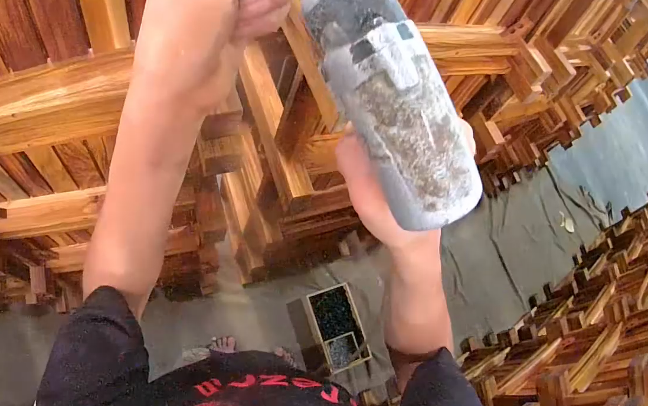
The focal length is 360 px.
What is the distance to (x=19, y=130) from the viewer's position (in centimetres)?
29.9

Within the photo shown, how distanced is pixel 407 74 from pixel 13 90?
0.419 meters

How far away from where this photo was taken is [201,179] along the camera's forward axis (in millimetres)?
578

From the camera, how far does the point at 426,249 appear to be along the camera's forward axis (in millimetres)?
246

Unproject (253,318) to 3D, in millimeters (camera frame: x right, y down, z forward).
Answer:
(-278, 490, 1455)

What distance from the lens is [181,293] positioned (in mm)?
1412

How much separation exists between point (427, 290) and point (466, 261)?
171.6 cm

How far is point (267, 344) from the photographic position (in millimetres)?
1428

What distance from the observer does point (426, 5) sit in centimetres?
47.7

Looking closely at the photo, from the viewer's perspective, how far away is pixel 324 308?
1.503 meters

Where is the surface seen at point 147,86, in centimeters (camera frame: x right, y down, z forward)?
(-8.5, -5.7, 15.5)

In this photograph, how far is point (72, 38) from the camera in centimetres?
28.6

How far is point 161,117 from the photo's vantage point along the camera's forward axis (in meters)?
0.172

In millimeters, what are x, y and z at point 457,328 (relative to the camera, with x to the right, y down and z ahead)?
(710, 651, 1713)
